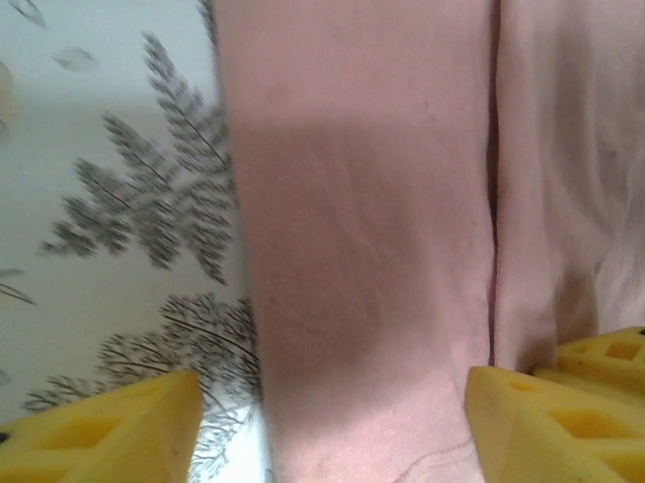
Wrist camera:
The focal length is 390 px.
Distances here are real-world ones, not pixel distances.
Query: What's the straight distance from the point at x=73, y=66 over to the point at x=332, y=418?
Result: About 11.7 cm.
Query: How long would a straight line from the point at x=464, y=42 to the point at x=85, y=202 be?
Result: ~12.9 cm
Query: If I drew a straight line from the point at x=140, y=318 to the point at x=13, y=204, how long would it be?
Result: approx 3.6 cm
